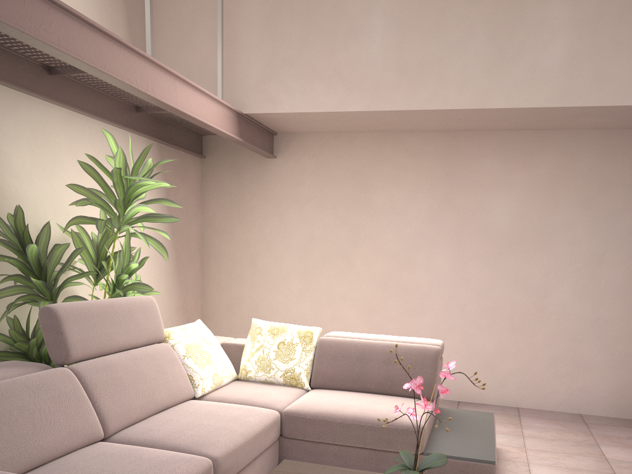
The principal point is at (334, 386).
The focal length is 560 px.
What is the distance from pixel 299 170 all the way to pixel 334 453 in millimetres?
2975

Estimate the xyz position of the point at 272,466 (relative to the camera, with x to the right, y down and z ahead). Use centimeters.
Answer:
(-34, 43, 301)

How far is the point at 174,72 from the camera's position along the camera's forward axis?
332 centimetres

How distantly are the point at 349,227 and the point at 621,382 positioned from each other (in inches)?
104

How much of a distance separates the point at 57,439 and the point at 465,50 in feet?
11.7

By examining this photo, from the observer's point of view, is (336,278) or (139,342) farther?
(336,278)

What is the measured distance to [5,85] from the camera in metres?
3.04

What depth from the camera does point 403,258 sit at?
191 inches

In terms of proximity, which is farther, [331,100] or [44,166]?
[331,100]

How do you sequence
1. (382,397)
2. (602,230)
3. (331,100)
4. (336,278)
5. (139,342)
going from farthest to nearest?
1. (336,278)
2. (602,230)
3. (331,100)
4. (382,397)
5. (139,342)

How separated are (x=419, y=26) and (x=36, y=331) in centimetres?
320

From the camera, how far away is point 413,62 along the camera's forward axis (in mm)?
3889

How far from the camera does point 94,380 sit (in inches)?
96.9

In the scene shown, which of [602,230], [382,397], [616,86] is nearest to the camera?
[382,397]

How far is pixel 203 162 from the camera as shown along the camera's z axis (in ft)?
16.9

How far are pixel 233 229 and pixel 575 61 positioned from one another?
303 cm

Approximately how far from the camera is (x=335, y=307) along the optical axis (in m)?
5.10

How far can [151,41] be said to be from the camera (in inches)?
123

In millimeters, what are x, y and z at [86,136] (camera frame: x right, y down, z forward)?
(-1643, -1649, 3694)

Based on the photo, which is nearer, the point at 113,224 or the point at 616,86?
the point at 113,224

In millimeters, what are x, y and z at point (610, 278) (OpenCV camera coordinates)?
(2193, -864, 4458)

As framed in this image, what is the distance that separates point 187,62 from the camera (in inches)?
169

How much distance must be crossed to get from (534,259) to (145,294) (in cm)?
305
